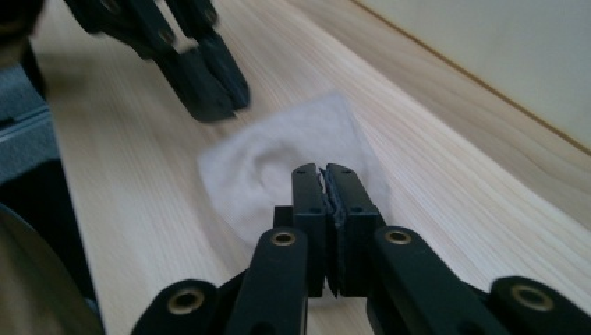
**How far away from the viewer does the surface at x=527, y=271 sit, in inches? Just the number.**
5.4

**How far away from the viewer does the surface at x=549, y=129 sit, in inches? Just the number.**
6.9

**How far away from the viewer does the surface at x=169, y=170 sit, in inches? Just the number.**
7.1

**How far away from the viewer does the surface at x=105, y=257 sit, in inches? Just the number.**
6.1

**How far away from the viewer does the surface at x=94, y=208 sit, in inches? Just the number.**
6.7

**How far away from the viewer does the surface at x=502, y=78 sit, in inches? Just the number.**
7.2

